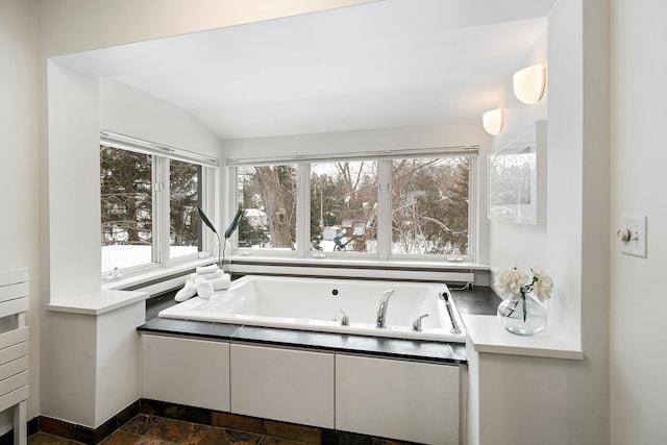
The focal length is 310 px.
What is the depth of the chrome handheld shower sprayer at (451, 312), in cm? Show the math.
Opposite edges: (444, 291), (457, 333)
Physical size ~ 28.0 cm
Size in pixels = sqrt((457 - 444)**2 + (333 - 291)**2) = 44 px
Depth = focal length * physical size / size in pixels = 310 * 28.0 / 44 = 197.3 cm
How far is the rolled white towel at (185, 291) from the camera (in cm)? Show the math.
Opposite edges: (194, 280), (176, 302)
Physical size ~ 20.7 cm
Size in pixels = sqrt((194 - 176)**2 + (302 - 280)**2) = 28 px
Depth = focal length * physical size / size in pixels = 310 * 20.7 / 28 = 229.2 cm
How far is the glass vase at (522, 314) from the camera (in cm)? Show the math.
Opposite edges: (497, 314), (546, 314)
Physical size ~ 19.1 cm
Size in pixels = 546 - 497 = 49 px
Depth = focal length * physical size / size in pixels = 310 * 19.1 / 49 = 120.8 cm
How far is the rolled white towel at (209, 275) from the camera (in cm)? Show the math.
Opposite edges: (188, 277), (224, 273)
Physical size ~ 29.5 cm
Size in pixels = sqrt((224 - 188)**2 + (277 - 273)**2) = 36 px
Depth = focal length * physical size / size in pixels = 310 * 29.5 / 36 = 254.0 cm
